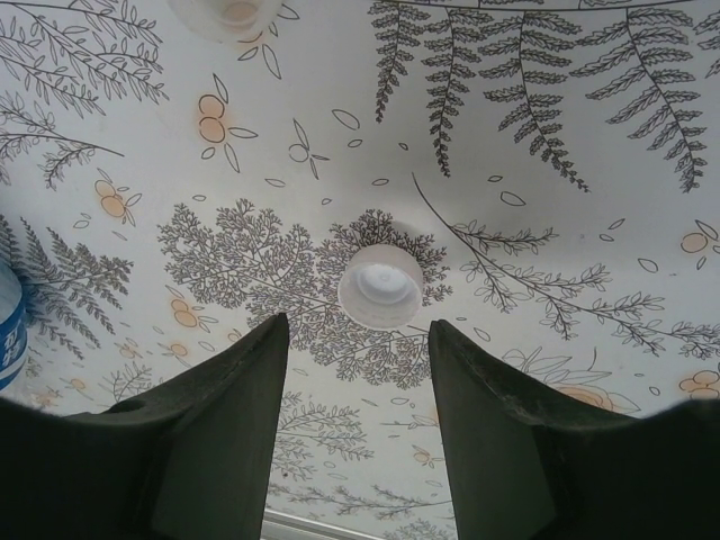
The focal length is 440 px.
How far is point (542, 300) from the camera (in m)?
0.164
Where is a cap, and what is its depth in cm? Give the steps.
Position in the image: (381, 286)
Edges: (364, 325), (402, 249)
Apparent size = sqrt((402 - 364)**2 + (325 - 249)**2) = 85 px
True size ~ 3.3 cm
Distance from the camera = focal length * true size / apparent size = 440 * 3.3 / 85 = 17.1 cm
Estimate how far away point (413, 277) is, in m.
0.156
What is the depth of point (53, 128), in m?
0.165
